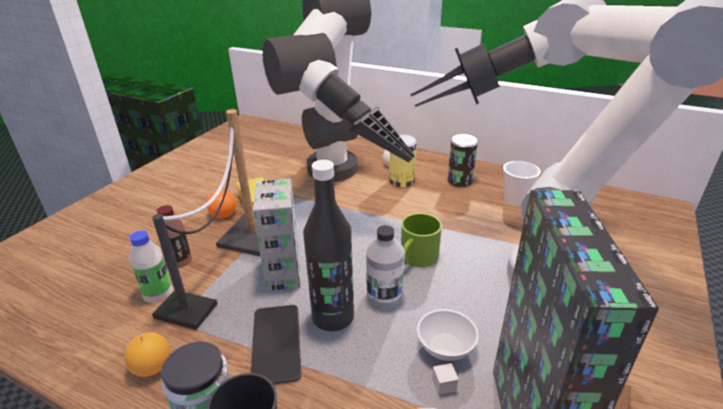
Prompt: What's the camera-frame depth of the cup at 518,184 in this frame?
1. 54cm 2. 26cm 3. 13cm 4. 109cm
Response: 4. 109cm

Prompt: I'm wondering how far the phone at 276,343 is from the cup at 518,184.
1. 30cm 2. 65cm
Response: 2. 65cm

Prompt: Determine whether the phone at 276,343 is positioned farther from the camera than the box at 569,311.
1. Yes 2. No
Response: 1. Yes

